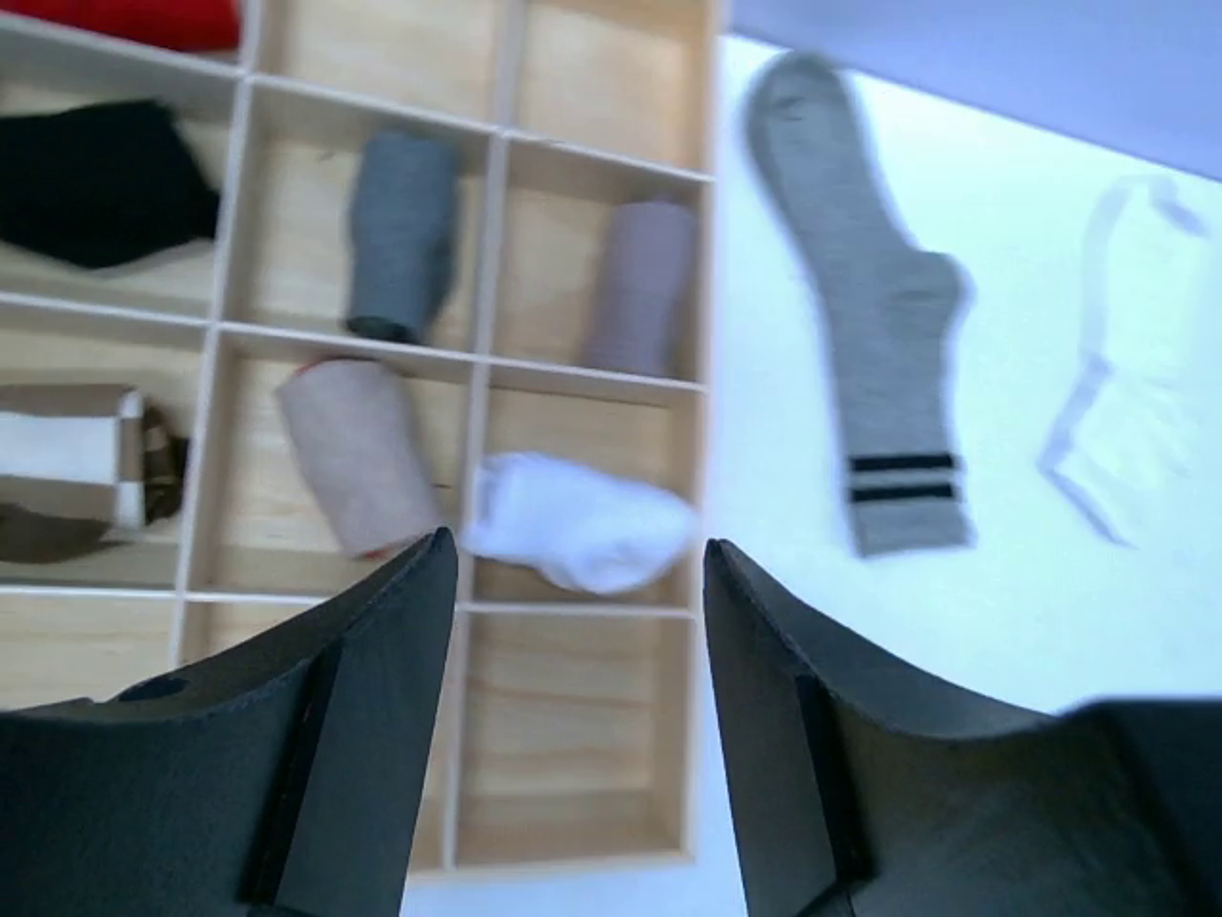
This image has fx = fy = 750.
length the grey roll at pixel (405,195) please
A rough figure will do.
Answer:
9 centimeters
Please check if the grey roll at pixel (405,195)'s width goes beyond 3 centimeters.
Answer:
yep
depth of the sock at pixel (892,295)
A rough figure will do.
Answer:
45 centimeters
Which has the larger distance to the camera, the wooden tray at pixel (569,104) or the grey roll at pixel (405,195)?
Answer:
the wooden tray
